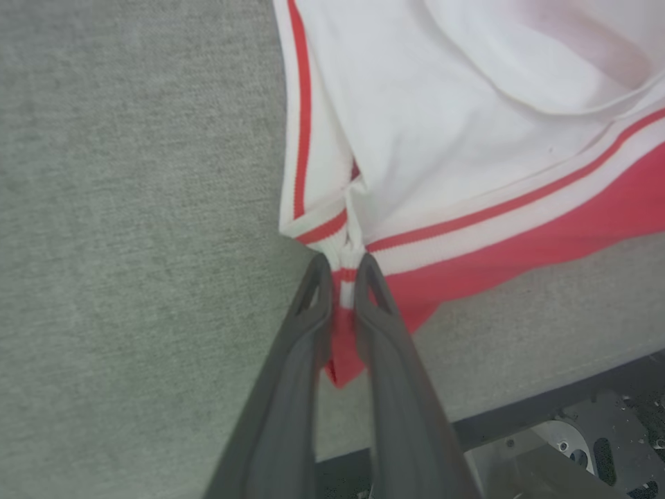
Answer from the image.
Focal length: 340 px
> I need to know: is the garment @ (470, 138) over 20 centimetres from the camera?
No
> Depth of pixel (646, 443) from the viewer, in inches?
15.2 inches from the camera.
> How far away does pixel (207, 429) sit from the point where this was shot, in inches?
Close to 4.9 inches.
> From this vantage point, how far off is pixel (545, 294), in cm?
I'd estimate 13.2 centimetres.
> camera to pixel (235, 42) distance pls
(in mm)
The camera is 107 millimetres from pixel (235, 42).
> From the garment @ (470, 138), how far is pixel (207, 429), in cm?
13.4 centimetres or so.
